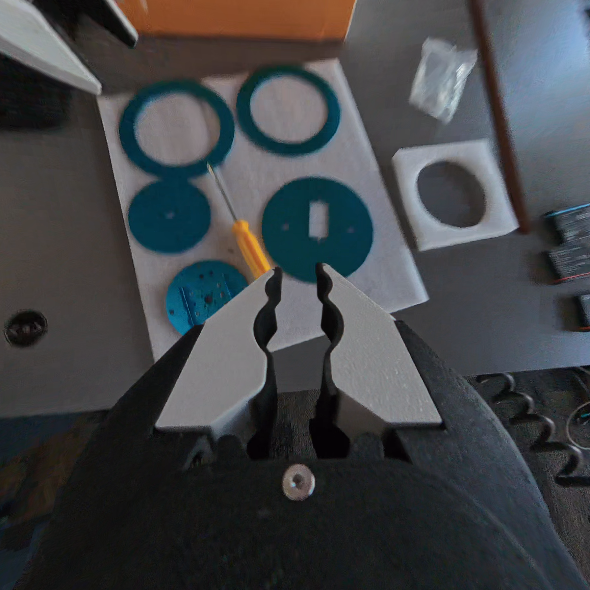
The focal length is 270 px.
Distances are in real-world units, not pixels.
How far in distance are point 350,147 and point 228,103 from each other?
0.488ft

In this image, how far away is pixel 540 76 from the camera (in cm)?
35.5

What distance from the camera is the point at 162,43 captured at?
0.320 metres

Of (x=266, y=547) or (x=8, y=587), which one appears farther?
(x=8, y=587)

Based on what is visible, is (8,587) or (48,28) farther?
(8,587)

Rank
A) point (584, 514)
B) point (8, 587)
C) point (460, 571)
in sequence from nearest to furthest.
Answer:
point (460, 571)
point (8, 587)
point (584, 514)

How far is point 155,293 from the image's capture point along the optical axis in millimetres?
269

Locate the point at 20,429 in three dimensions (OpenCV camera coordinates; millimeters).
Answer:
(-307, 150, 315)

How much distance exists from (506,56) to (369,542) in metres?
0.552

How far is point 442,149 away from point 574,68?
0.263 m

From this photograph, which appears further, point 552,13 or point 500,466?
point 552,13

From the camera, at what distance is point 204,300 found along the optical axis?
0.268m

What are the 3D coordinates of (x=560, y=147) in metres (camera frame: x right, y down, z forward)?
(0.341, -0.190, 0.338)

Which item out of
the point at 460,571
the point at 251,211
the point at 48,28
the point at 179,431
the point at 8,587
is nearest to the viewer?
the point at 460,571

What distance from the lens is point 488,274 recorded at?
302mm

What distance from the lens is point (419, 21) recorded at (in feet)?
1.163

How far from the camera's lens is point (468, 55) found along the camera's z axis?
1.106 ft

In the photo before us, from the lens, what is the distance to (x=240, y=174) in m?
0.297

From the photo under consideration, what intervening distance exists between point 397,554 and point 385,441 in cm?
2.3

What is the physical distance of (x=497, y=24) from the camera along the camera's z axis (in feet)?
1.198

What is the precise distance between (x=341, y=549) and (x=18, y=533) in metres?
0.574

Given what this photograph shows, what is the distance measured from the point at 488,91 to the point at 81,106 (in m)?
0.492

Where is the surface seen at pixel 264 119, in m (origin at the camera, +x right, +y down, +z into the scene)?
(-0.035, -0.201, 0.310)
